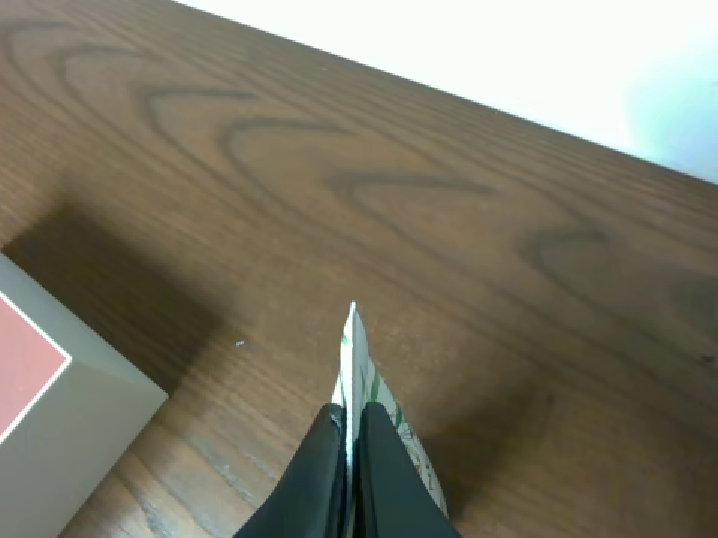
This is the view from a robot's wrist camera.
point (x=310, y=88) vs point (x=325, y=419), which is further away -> point (x=310, y=88)
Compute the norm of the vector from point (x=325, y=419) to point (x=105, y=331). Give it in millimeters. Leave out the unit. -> 284
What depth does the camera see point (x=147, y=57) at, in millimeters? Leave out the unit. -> 421
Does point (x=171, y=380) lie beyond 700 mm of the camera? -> No
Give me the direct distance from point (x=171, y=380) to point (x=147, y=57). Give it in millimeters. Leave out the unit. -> 293
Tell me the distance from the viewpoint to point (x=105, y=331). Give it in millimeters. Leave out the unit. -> 316
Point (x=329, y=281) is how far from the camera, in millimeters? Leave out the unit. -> 312
